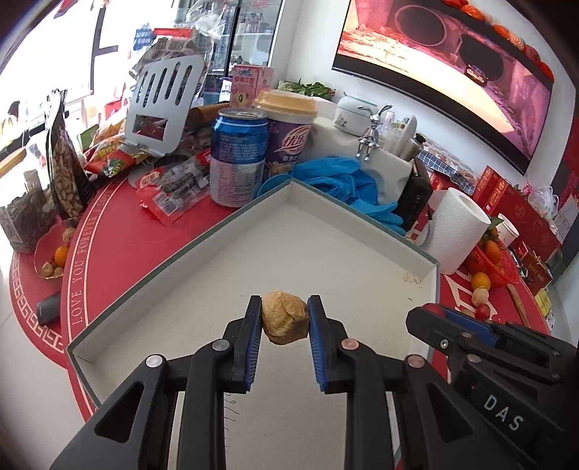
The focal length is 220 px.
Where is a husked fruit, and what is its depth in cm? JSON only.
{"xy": [285, 318], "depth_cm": 10.2}
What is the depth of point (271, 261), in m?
0.21
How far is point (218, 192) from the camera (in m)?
0.24
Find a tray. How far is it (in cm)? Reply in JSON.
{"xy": [217, 231], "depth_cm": 18.6}
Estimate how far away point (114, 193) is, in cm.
24.4
